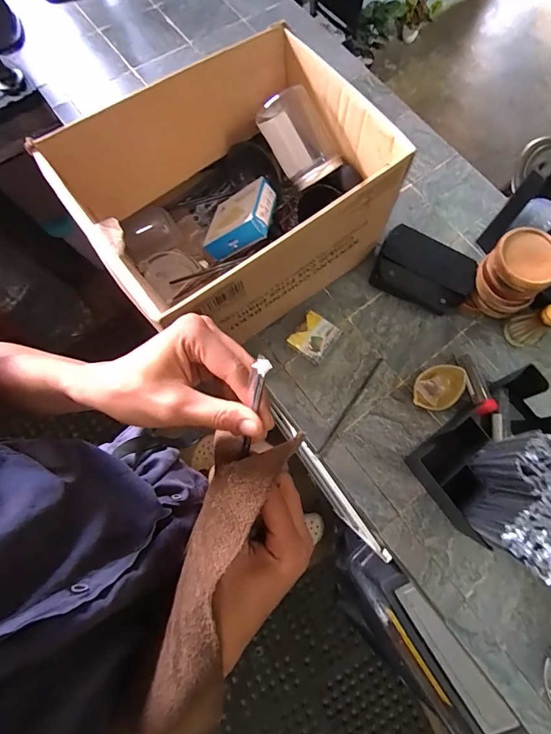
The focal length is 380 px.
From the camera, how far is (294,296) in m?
0.63

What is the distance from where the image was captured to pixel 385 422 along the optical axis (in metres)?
0.64

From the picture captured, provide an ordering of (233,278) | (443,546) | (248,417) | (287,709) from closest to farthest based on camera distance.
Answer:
1. (248,417)
2. (233,278)
3. (443,546)
4. (287,709)

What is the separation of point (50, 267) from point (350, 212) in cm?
141.7

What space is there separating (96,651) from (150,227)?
55.9 cm

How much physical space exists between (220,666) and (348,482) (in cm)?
35.7

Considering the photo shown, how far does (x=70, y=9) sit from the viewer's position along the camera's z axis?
36.26 inches

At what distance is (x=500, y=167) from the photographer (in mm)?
1816

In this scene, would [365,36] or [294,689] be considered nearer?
[294,689]

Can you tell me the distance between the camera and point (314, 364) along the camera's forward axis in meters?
0.66

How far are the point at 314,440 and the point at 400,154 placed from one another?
0.45 m

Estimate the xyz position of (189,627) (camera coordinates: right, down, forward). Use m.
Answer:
(-0.060, 0.187, 0.301)

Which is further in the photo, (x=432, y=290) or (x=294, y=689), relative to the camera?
(x=294, y=689)

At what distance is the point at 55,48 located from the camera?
0.97 meters

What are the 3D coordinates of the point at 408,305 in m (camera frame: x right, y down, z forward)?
(0.250, -0.119, 0.680)

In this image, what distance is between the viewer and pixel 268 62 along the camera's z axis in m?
0.55

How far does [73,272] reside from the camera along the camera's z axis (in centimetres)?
156.7

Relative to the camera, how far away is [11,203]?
128.3 cm

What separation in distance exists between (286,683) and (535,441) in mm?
1471

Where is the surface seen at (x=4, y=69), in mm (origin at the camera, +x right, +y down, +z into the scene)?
(-566, -634, 815)

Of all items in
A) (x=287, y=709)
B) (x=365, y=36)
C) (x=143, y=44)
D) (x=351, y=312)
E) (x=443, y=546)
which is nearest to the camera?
(x=443, y=546)

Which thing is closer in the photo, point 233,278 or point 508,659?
point 233,278

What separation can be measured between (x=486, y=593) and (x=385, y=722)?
3.932ft
